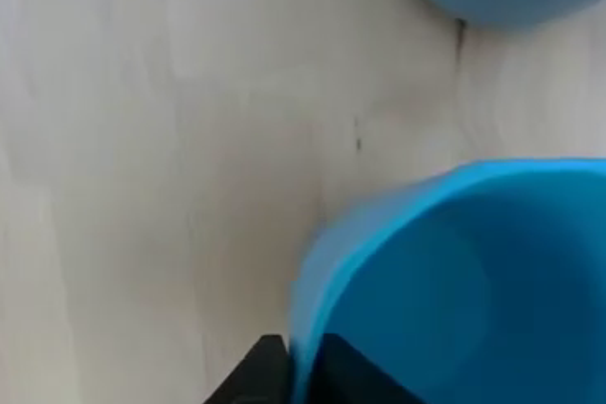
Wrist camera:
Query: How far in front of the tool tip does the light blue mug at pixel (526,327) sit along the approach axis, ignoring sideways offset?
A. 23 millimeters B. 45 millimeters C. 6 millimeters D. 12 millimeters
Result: B. 45 millimeters
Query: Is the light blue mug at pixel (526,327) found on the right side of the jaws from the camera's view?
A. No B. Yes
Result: B. Yes
